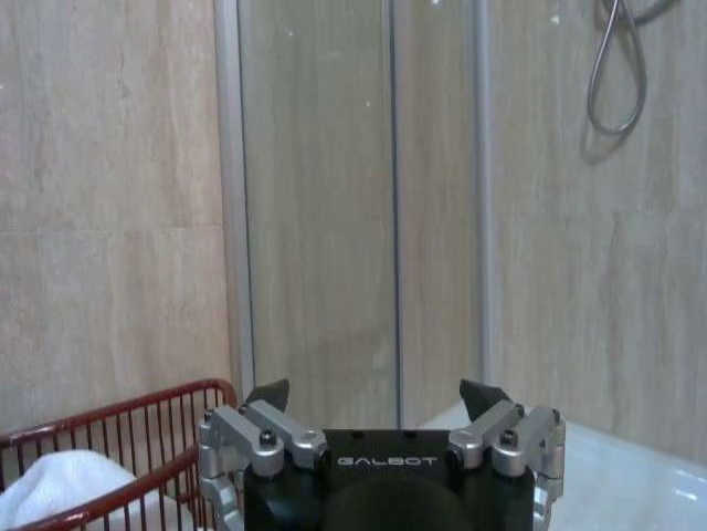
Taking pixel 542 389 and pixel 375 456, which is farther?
pixel 542 389

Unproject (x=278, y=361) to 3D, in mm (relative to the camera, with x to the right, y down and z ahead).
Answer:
(-126, 114, 590)

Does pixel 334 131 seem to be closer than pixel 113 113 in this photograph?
Yes

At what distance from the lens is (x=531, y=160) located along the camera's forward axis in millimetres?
1080

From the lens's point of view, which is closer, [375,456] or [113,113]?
[375,456]

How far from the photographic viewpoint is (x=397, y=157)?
388mm

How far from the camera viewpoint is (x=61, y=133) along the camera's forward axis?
19.99 inches

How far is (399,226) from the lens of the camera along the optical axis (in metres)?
0.393

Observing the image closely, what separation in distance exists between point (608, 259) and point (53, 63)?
119.4 cm

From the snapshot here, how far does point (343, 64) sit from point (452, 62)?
0.530 ft

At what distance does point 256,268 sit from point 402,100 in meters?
0.361

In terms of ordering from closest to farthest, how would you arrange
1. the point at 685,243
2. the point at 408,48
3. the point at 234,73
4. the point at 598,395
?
the point at 408,48 < the point at 234,73 < the point at 685,243 < the point at 598,395

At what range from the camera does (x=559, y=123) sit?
40.25 inches

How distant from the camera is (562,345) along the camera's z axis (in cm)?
103.7

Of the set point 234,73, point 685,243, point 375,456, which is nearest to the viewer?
point 375,456

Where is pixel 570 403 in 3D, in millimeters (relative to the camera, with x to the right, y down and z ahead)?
(618, 291, 1027)

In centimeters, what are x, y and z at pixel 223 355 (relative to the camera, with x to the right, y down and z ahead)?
(-24.2, 12.0, 66.1)

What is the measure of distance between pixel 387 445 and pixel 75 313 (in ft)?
1.864

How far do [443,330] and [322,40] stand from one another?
798 mm

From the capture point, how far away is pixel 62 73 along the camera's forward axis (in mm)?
507

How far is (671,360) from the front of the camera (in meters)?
0.865

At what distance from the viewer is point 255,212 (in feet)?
2.048

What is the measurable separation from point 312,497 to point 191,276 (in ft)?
1.899
